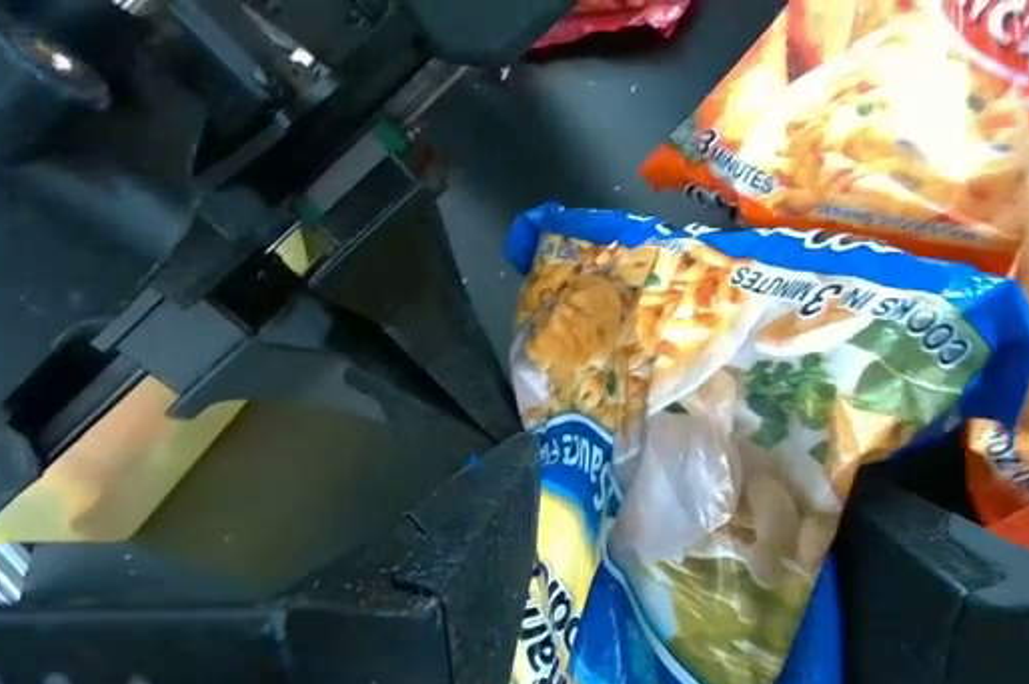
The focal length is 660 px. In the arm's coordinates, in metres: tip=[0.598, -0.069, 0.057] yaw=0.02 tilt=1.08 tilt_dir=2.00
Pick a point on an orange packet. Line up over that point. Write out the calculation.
Orange packet: pixel (973, 181)
Going straight down, the gripper lands at: (670, 469)
Gap right in the image ~ 0.056 m
Gap up in the image ~ 0.035 m
Image right, in the arm's axes = (cos(yaw), sin(yaw)) = (cos(0.02), sin(0.02)) = (1.000, 0.020)
Image up, in the arm's axes = (-sin(yaw), cos(yaw)) = (-0.020, 1.000)
Move = gap right * image right + gap up * image up = 0.056 * (1.000, 0.020) + 0.035 * (-0.020, 1.000) = (0.055, 0.036) m
Target = tip + move = (0.598, -0.069) + (0.055, 0.036) = (0.653, -0.033) m
Length of the move = sqrt(0.055**2 + 0.036**2) = 0.066 m
Lined up to begin with (within 0.02 m)? 0.066 >= 0.02, so no
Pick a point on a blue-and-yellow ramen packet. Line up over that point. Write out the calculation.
Blue-and-yellow ramen packet: pixel (723, 433)
Going straight down, the gripper lands at: (670, 469)
Gap right in the image ~ 0.017 m
Gap up in the image ~ -0.004 m
Image right, in the arm's axes = (cos(yaw), sin(yaw)) = (cos(0.02), sin(0.02)) = (1.000, 0.020)
Image up, in the arm's axes = (-sin(yaw), cos(yaw)) = (-0.020, 1.000)
Move = gap right * image right + gap up * image up = 0.017 * (1.000, 0.020) + (-0.004) * (-0.020, 1.000) = (0.017, -0.004) m
Target = tip + move = (0.598, -0.069) + (0.017, -0.004) = (0.615, -0.073) m
Length of the move = sqrt(0.017**2 + (-0.004)**2) = 0.017 m
Lined up to begin with (within 0.02 m)? 0.017 < 0.02, so yes
